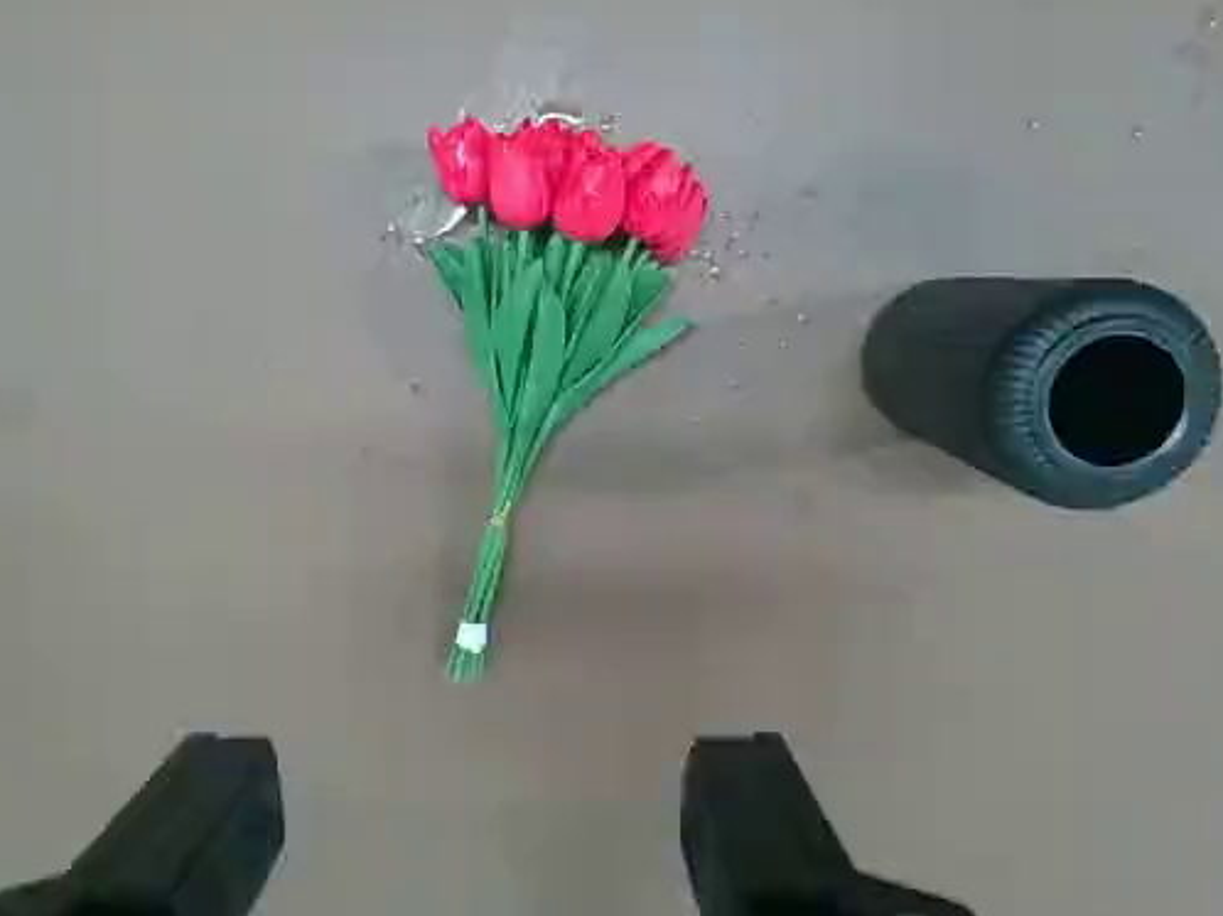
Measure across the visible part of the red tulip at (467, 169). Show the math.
Actual size: about 4.2 cm
Opposite edges: (455, 127), (476, 202)
Size in the image = sqrt((476 - 455)^2 + (202 - 127)^2) = 78 px
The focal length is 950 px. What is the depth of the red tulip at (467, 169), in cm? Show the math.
Distance from the camera = focal length * actual size / size in the image = 950 * 4.2 / 78 = 51.2 cm
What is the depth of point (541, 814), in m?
0.626
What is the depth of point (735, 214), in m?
0.554
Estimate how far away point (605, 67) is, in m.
0.543
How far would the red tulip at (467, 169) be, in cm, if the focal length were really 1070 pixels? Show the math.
Distance from the camera = focal length * actual size / size in the image = 1070 * 4.2 / 78 = 57.6 cm
